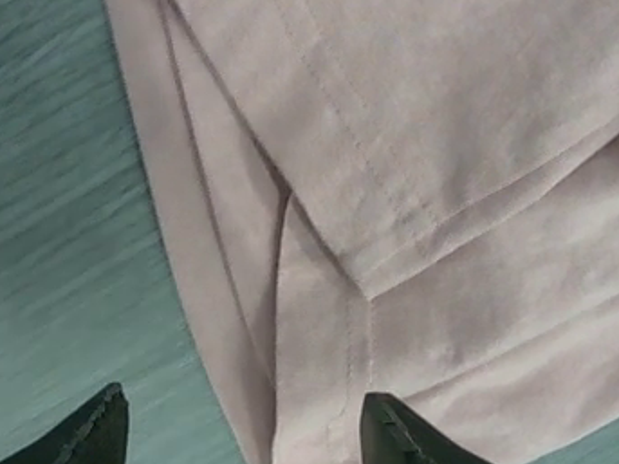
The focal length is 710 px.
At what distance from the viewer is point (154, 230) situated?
176mm

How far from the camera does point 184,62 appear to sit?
0.162 m

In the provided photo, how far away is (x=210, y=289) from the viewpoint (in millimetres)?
184

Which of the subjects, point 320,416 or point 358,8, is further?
point 320,416

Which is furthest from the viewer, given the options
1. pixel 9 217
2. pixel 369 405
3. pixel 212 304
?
pixel 212 304

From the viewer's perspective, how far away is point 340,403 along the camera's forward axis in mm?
188

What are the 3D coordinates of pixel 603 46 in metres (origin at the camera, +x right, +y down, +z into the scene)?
(0.070, -0.044, 0.180)

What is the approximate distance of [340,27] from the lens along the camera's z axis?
0.165 m

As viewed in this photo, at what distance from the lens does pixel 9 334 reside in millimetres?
171

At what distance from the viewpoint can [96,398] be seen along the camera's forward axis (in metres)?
0.135

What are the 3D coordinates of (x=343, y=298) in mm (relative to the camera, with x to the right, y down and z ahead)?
(9, 18, 185)

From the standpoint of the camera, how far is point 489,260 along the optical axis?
0.594 feet

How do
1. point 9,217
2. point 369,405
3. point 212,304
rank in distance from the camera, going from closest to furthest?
point 369,405 → point 9,217 → point 212,304

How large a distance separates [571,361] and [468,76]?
106 millimetres

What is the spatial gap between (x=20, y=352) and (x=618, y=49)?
0.541 feet

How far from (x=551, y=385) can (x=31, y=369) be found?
16.0 cm

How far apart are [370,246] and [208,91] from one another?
54mm

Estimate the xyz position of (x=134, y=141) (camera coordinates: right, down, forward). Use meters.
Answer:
(-0.041, -0.021, 0.167)

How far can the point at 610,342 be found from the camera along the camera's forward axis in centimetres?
23.3

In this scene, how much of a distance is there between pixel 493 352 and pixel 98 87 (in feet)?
0.392

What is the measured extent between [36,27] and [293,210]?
0.234ft

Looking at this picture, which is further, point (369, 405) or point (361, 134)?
point (361, 134)
